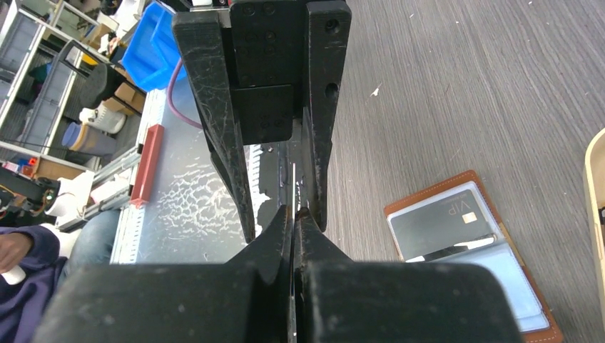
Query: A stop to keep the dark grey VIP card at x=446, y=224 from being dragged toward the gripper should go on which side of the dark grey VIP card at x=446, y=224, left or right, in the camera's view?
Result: left
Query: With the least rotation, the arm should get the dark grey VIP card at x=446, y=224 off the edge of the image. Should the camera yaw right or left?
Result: left
